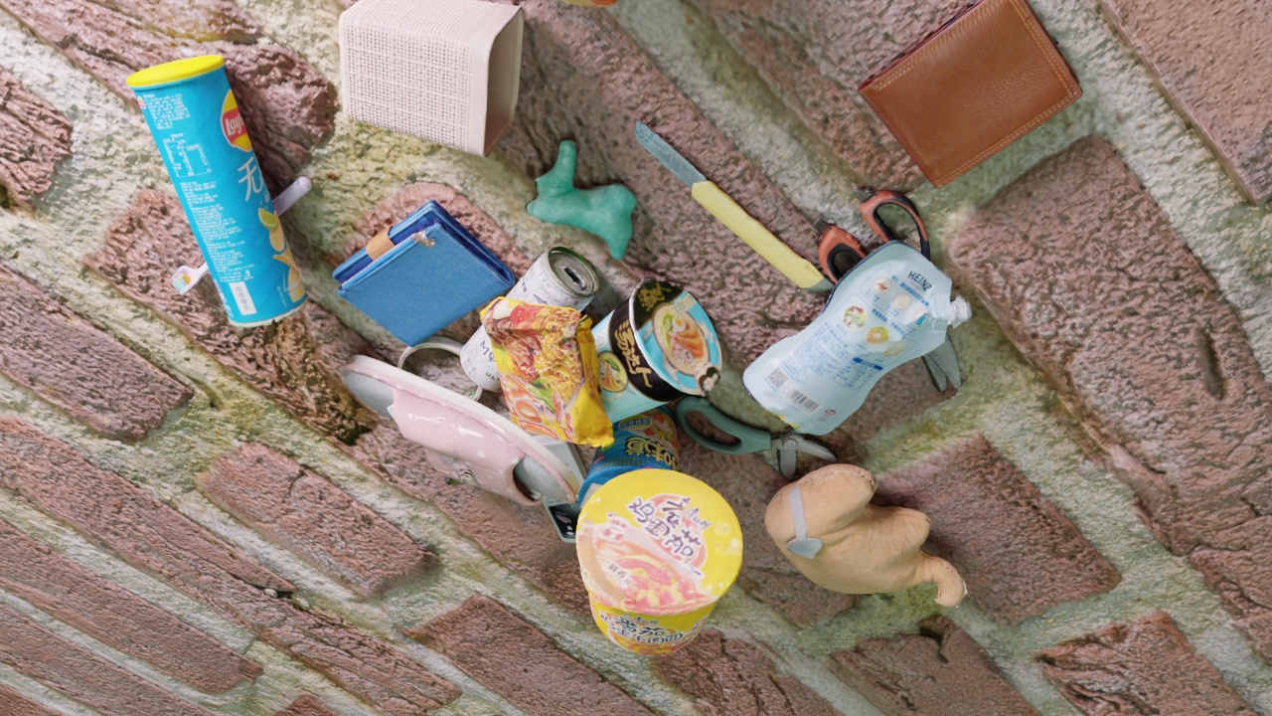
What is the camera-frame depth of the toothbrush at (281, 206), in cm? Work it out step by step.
Edges: (174, 287), (308, 177)
Physical span across the line of sight: about 15.5 cm
Apparent span = sqrt((308 - 174)^2 + (287 - 177)^2) = 173 px
Focal length: about 910 px
Depth = focal length * physical span / apparent span = 910 * 15.5 / 173 = 81.5 cm
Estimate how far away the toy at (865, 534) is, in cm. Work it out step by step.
Edges: (791, 482), (956, 606)
Physical span across the line of sight: about 20.9 cm
Apparent span = sqrt((956 - 791)^2 + (606 - 482)^2) = 206 px
Depth = focal length * physical span / apparent span = 910 * 20.9 / 206 = 92.3 cm
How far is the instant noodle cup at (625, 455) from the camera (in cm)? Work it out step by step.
Edges: (578, 492), (679, 451)
Physical span across the line of sight: about 10.3 cm
Apparent span = sqrt((679 - 578)^2 + (492 - 451)^2) = 109 px
Depth = focal length * physical span / apparent span = 910 * 10.3 / 109 = 86.0 cm
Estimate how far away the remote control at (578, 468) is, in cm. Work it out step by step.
Edges: (558, 440), (572, 543)
Physical span across the line of sight: about 11.0 cm
Apparent span = sqrt((572 - 558)^2 + (543 - 440)^2) = 104 px
Depth = focal length * physical span / apparent span = 910 * 11.0 / 104 = 96.2 cm
